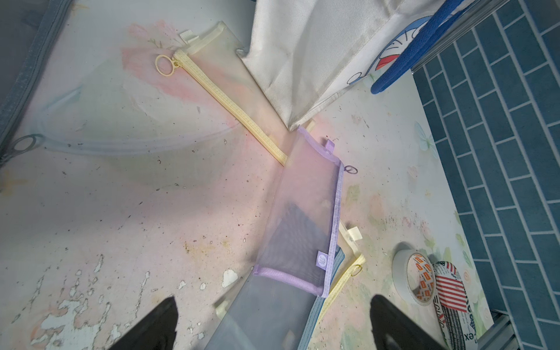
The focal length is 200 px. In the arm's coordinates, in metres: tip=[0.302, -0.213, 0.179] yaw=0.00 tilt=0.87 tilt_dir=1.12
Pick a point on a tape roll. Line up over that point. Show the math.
Tape roll: at (418, 294)
Going straight down, the gripper lands at: (211, 270)
Gap right in the picture ≈ 0.399 m
Gap up in the picture ≈ -0.059 m
Picture right, in the arm's axes = (cos(yaw), sin(yaw)) = (cos(0.00), sin(0.00)) = (1.000, 0.000)
Picture up, in the arm's axes = (-sin(yaw), cos(yaw)) = (0.000, 1.000)
Move = gap right * picture right + gap up * picture up = 0.399 * (1.000, 0.000) + (-0.059) * (0.000, 1.000) = (0.399, -0.059) m
Target = tip + move = (0.302, -0.213) + (0.399, -0.059) = (0.701, -0.272) m
Length of the move = sqrt(0.399^2 + (-0.059)^2) = 0.403 m
Lined up before the move (within 0.02 m)? 0.403 >= 0.02, so no
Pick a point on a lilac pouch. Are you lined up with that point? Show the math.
Lilac pouch: at (302, 225)
Going straight down, the gripper lands at: (211, 270)
Gap right in the picture ≈ 0.133 m
Gap up in the picture ≈ 0.056 m
Picture right, in the arm's axes = (cos(yaw), sin(yaw)) = (cos(0.00), sin(0.00)) = (1.000, 0.000)
Picture up, in the arm's axes = (-sin(yaw), cos(yaw)) = (0.000, 1.000)
Move = gap right * picture right + gap up * picture up = 0.133 * (1.000, 0.000) + 0.056 * (0.000, 1.000) = (0.133, 0.056) m
Target = tip + move = (0.302, -0.213) + (0.133, 0.056) = (0.435, -0.157) m
Length of the move = sqrt(0.133^2 + 0.056^2) = 0.144 m
Lined up (within 0.02 m)? 0.144 >= 0.02, so no
